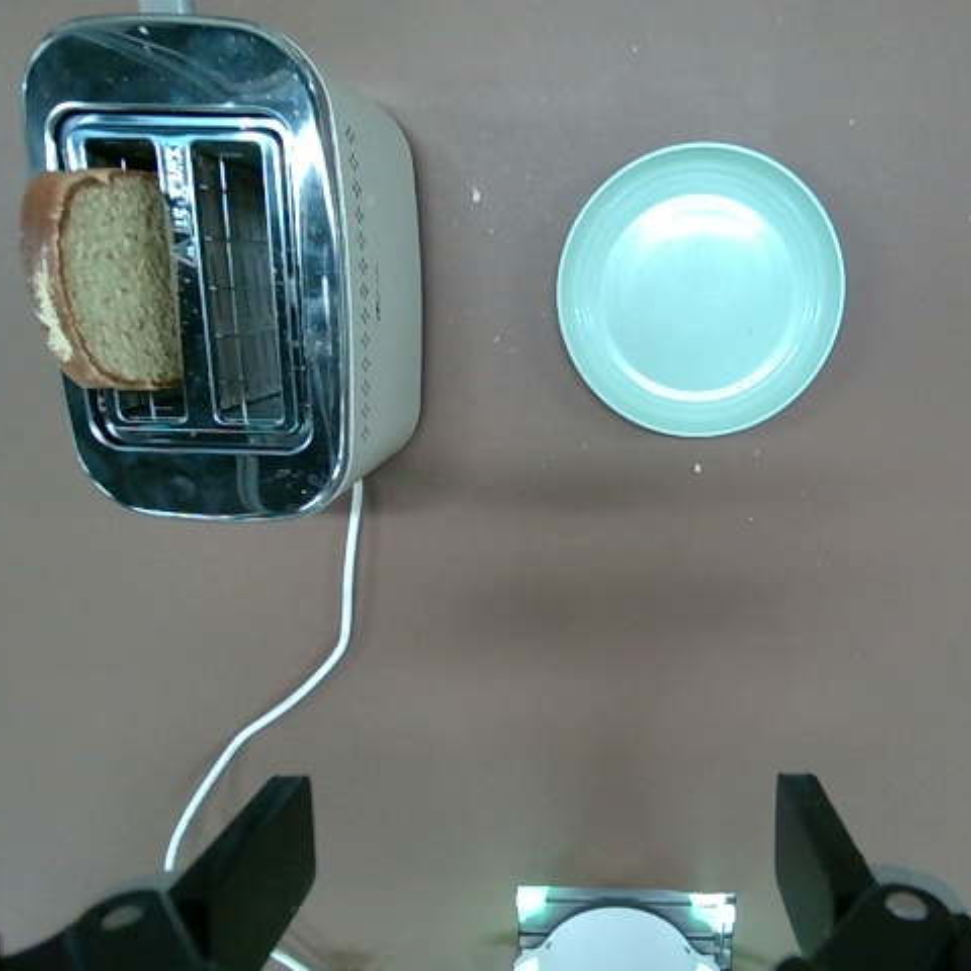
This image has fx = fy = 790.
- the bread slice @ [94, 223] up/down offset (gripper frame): Up by 17.0 centimetres
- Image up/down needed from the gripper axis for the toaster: Up
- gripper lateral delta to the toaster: Left by 14.1 centimetres
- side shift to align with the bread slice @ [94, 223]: Left by 22.5 centimetres
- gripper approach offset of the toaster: 23.5 centimetres
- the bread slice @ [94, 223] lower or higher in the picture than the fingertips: Higher
